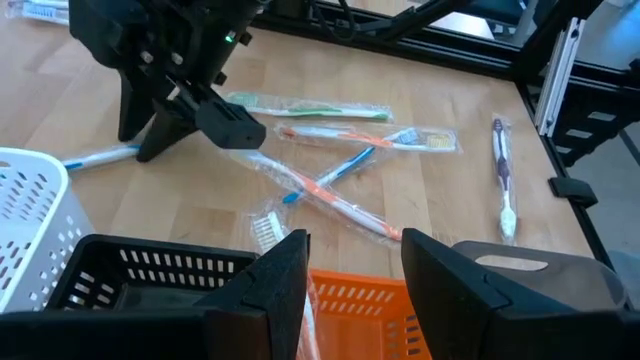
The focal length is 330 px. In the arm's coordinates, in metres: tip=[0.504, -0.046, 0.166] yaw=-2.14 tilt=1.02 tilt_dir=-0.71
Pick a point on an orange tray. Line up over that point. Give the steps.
Orange tray: at (361, 310)
Spot straight below the gripper: (290, 342)
Error right in the image ≈ 0.050 m
Error up in the image ≈ 0.022 m
Image right, in the arm's axes = (cos(yaw), sin(yaw)) = (cos(-2.14), sin(-2.14)) = (-0.539, -0.842)
Image up, in the arm's axes = (-sin(yaw), cos(yaw)) = (0.842, -0.539)
Move = error right × image right + error up × image up = 0.050 × (-0.539, -0.842) + 0.022 × (0.842, -0.539) = (-0.008, -0.054) m
New position = tip + move = (0.504, -0.046) + (-0.008, -0.054) = (0.496, -0.100) m
Length of the move = √((-0.008)² + (-0.054)²) = 0.055 m
Lined up before moving (within 0.02 m)? 0.055 ≥ 0.02, so no
